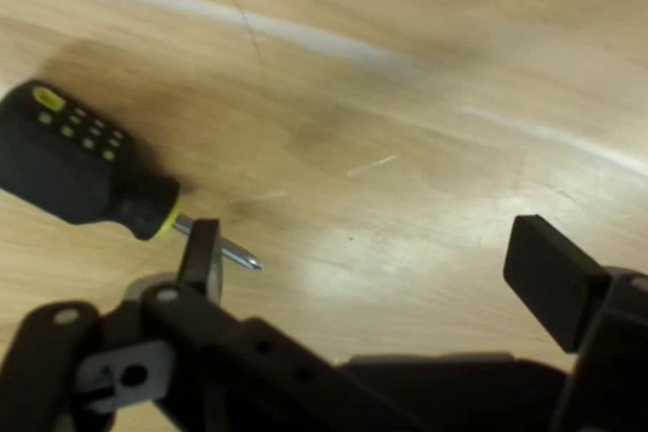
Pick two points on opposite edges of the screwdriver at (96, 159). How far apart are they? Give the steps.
Real span ≈ 3.3 cm
Edge pixels: (65, 220), (115, 124)
Span in the image = √((115 - 65)² + (220 - 124)²) = 108 px
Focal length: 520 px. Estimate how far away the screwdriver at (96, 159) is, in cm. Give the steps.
Depth = focal length · real span / span in the image = 520 · 3.3 / 108 = 15.9 cm
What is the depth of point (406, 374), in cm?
9.0
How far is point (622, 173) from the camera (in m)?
0.20
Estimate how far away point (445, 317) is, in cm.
24.2
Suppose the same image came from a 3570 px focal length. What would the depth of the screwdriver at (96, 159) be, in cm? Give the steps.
Depth = focal length · real span / span in the image = 3570 · 3.3 / 108 = 109.1 cm
